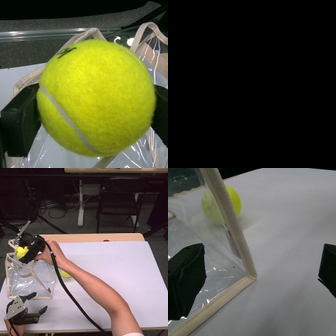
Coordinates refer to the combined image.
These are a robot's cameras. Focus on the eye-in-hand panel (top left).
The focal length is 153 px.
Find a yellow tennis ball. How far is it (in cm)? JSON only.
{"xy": [96, 96], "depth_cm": 6.6}
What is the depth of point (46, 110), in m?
0.075
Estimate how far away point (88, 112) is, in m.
0.066
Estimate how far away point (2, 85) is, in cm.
31.2
